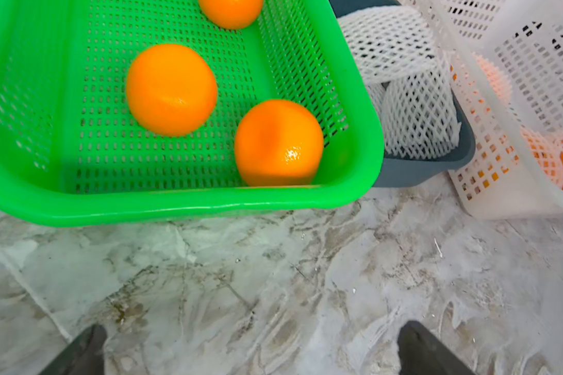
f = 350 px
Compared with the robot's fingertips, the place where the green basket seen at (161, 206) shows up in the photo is higher.
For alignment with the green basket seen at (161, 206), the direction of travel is left.
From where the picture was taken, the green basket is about 19 cm away.
